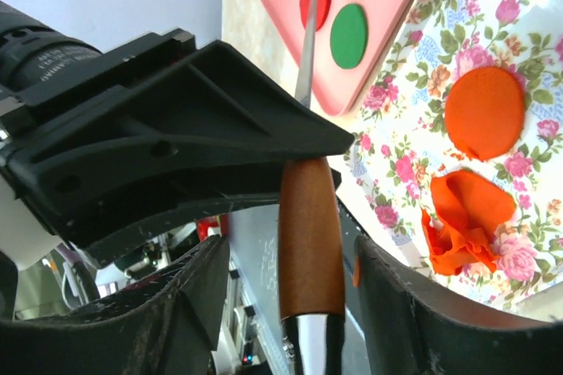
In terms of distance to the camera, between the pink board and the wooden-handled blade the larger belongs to the pink board.
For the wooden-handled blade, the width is 2.3 cm.
